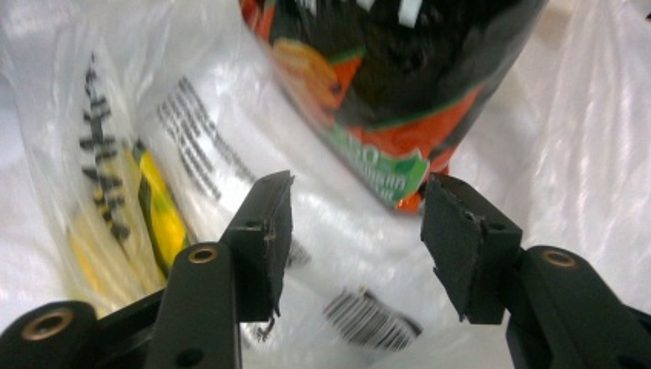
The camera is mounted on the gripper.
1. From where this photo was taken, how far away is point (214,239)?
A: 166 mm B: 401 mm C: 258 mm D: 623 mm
A
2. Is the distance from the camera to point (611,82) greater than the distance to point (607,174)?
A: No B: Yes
B
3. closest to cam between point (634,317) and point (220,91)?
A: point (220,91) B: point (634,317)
B
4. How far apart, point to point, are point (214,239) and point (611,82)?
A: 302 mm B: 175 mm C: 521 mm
A
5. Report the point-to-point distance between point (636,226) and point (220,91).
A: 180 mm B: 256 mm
B
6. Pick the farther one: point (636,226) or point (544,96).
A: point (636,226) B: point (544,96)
B
